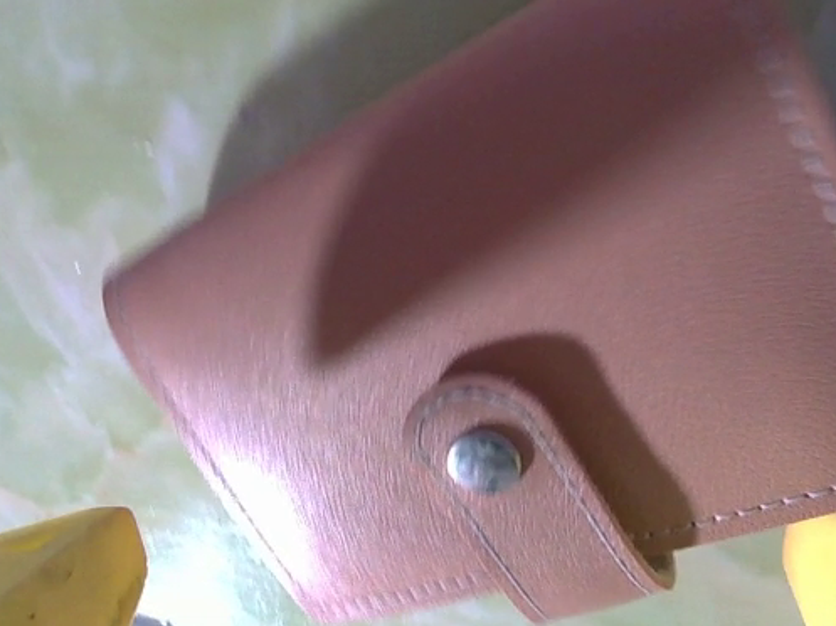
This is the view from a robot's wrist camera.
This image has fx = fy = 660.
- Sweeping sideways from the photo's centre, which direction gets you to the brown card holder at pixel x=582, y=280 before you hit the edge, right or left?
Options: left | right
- right
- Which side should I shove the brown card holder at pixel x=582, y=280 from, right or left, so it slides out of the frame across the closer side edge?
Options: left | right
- left
